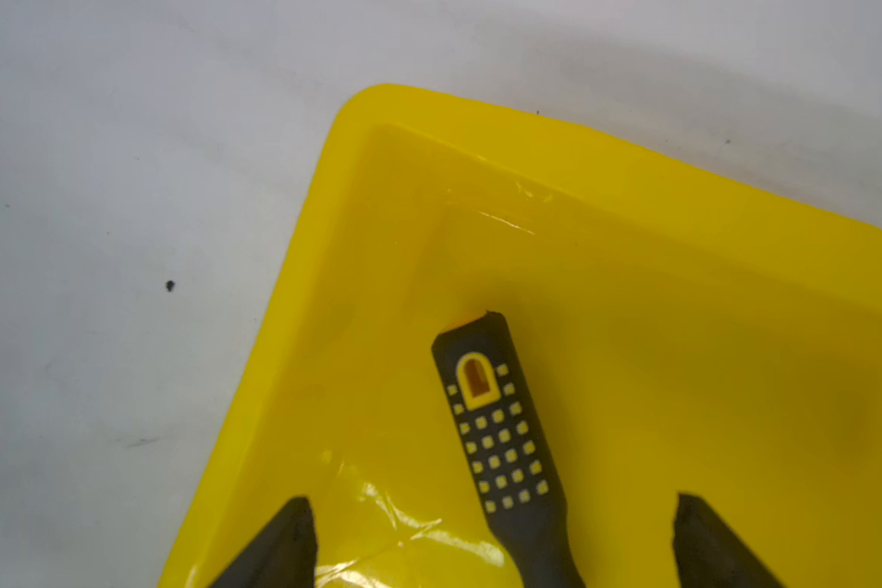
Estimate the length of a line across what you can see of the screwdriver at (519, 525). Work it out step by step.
Actual size ≈ 2.2 cm
Edges: (493, 535), (567, 509)
Apparent size = √((567 − 493)² + (535 − 509)²) = 78 px
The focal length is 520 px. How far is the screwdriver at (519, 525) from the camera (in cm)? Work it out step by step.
Depth = focal length × actual size / apparent size = 520 × 2.2 / 78 = 14.7 cm
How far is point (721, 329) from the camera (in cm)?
16.7
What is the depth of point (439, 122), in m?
0.119
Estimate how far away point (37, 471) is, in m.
0.194
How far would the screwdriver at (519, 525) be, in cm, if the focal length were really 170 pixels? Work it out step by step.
Depth = focal length × actual size / apparent size = 170 × 2.2 / 78 = 4.8 cm
